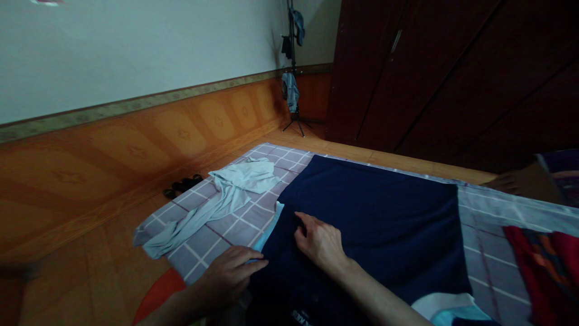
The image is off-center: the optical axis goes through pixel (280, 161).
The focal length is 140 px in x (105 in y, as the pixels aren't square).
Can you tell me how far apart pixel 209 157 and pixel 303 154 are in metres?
1.408

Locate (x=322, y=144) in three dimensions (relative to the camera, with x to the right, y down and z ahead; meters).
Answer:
(0.522, -0.275, 1.752)

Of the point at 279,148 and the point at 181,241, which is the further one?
the point at 279,148

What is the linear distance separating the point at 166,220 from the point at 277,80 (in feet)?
7.134

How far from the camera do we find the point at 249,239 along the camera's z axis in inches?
12.78

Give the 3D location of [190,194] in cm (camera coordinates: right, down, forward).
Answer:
(-29.7, 14.9, 46.7)

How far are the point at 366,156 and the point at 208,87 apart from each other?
69.24 inches

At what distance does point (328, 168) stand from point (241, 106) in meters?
1.552

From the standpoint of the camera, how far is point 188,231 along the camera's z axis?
350mm

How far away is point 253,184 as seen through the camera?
0.449 metres

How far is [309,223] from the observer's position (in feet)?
0.867

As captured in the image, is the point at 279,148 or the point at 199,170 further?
the point at 199,170

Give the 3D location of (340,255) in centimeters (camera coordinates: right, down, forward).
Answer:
(10.1, 20.8, 23.5)

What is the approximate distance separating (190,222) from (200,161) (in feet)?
4.555

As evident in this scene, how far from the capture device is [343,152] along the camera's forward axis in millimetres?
1531

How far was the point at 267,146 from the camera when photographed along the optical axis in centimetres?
64.3

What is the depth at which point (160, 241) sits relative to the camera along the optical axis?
0.323 metres

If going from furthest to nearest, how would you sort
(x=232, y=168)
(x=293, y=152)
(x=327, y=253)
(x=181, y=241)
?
(x=293, y=152), (x=232, y=168), (x=181, y=241), (x=327, y=253)

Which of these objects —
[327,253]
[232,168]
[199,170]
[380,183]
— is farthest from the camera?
[199,170]

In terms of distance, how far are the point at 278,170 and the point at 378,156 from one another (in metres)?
1.452

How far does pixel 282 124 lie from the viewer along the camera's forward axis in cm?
223.0

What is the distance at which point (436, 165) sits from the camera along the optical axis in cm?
137.6

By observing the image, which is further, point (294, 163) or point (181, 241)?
point (294, 163)
